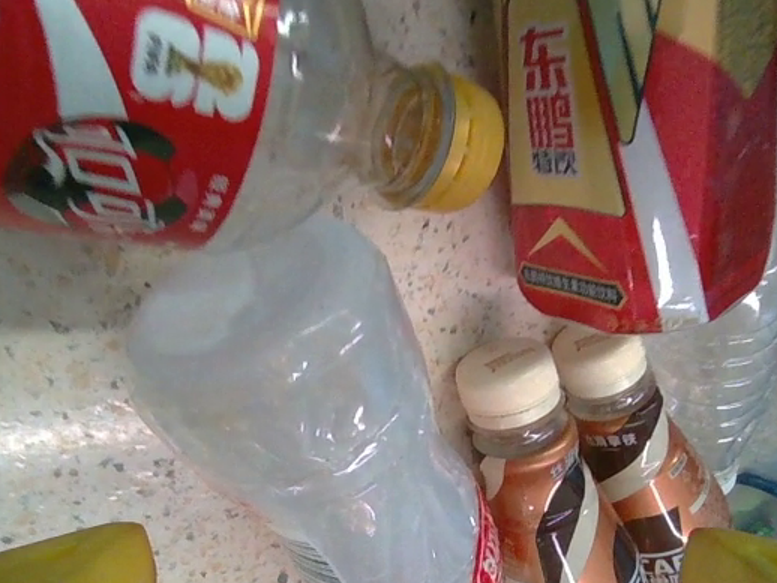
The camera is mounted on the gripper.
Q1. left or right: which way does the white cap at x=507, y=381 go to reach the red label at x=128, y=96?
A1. Left

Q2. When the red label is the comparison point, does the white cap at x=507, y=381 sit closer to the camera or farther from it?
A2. Farther

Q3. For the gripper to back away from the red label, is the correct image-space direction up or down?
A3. Down

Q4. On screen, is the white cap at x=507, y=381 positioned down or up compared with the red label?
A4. Down

